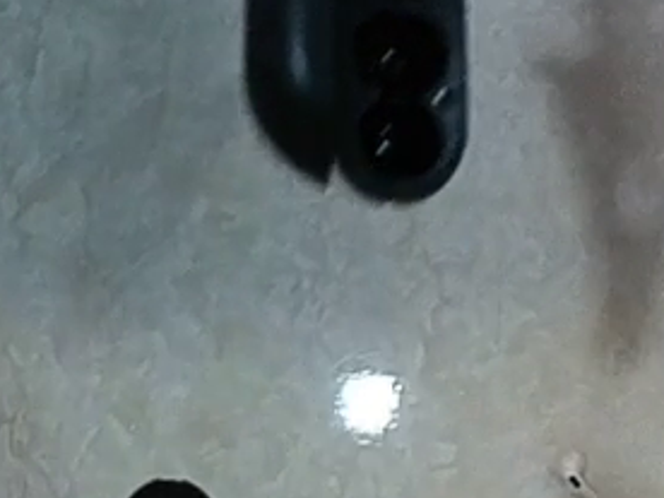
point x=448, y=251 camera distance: 484 mm
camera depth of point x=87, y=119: 562 mm
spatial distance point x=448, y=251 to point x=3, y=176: 326 mm
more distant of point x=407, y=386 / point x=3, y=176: Point x=3, y=176
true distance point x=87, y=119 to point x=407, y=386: 292 mm
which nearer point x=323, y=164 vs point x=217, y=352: Point x=323, y=164
